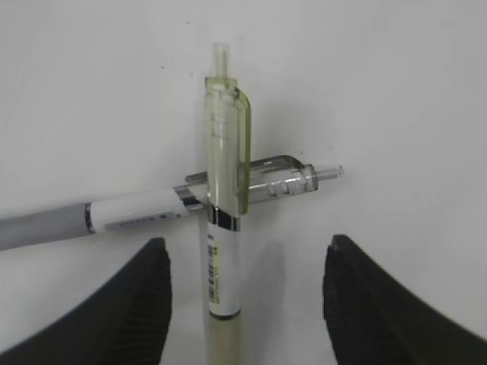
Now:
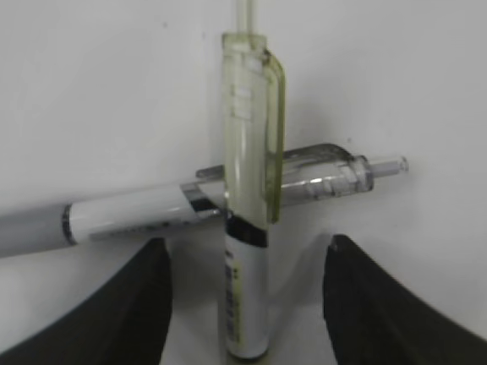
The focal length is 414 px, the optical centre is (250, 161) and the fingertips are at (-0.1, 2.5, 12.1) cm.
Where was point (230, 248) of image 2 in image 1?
[211, 232]
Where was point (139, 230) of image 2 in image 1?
[142, 221]
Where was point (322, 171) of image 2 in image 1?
[280, 176]
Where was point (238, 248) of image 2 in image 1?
[217, 231]
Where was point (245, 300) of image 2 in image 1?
[223, 271]
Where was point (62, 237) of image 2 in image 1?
[84, 228]
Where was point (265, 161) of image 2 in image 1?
[237, 169]
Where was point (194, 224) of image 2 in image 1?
[184, 216]
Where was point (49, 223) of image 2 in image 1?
[75, 216]
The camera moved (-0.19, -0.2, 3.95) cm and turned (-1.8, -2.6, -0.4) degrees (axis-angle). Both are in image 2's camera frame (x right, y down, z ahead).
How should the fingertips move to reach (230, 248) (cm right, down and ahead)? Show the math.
Same point in image 1: (211, 232)
Lens distortion: small
Corrected for the turn = (211, 232) rotated by (1.8, 2.6, 0.4) degrees = (230, 218)
Disparity in y = 218 - 248 = -30 px
Pixels from centre = 218 - 161 = 57 px
Depth = (focal length · move down - pixels from centre · move ahead) / disparity = (414 · (-0.2) - 57 · 3.95) / (-30) = (-82.8 - 225.15) / (-30) = -307.95 / (-30) = 10.3 cm
Right of the camera = (x - centre x) · depth / focal length = (230 - 250) · 10.3 / 414 = -0.5 cm
Down from the camera = (y - centre y) · depth / focal length = (248 - 161) · 10.3 / 414 = 2.2 cm
Offset = (right, down, depth) - fingertips = (-0.5, 2.2, 10.3) - (-0.1, 2.5, 12.1) = (-0.4, -0.3, -1.8) cm
If I closed now, would that point be between the fingertips? maybe
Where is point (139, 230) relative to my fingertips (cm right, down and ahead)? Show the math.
Same point in image 1: (142, 221)
Lens distortion: small
Corrected for the turn = (142, 221) rotated by (1.8, 2.6, 0.4) degrees = (162, 207)
Disparity in x = 162 - 139 = 23 px
Pixels from centre = 162 - 250 = -88 px
Depth = (focal length · move right - pixels from centre · move ahead) / disparity = (414 · (-0.19) - (-88) · 3.95) / 23 = (-78.66 - (-347.6)) / 23 = 268.94 / 23 = 11.7 cm
Right of the camera = (x - centre x) · depth / focal length = (139 - 250) · 11.7 / 414 = -3.1 cm
Down from the camera = (y - centre y) · depth / focal length = (230 - 161) · 11.7 / 414 = 1.9 cm
Offset = (right, down, depth) - fingertips = (-3.1, 1.9, 11.7) - (-0.1, 2.5, 12.1) = (-3.0, -0.6, -0.4) cm
If I closed now, would that point be between the fingertips? maybe
